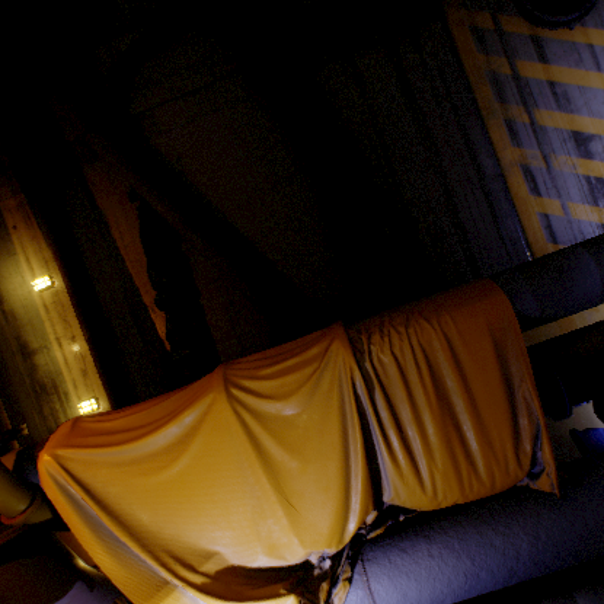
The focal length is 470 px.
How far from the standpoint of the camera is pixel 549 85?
14.6 ft

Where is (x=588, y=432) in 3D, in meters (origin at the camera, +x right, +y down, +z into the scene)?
(2.70, 1.23, 4.24)

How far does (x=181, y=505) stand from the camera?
3.44 meters

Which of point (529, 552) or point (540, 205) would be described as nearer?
point (529, 552)

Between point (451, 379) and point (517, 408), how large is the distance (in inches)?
21.0

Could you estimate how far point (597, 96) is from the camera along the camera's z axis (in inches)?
173

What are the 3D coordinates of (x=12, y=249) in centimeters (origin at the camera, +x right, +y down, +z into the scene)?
(-305, -55, 505)

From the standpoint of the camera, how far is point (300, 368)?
348cm

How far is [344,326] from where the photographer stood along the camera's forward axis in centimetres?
353

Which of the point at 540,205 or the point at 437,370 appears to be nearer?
the point at 437,370

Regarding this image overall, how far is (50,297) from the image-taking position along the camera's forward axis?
5012 millimetres

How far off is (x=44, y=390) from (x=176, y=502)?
2.46 meters

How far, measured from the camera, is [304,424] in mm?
3462

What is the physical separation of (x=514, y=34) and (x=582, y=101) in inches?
36.2

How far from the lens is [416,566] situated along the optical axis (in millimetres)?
3399

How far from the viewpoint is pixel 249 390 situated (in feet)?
11.5

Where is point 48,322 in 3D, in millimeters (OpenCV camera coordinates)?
(-2663, 222, 5018)

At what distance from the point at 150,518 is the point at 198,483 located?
43 cm

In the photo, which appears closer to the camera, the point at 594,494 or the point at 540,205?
the point at 594,494

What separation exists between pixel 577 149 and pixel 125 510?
5048 mm

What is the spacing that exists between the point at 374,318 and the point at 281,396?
93 centimetres
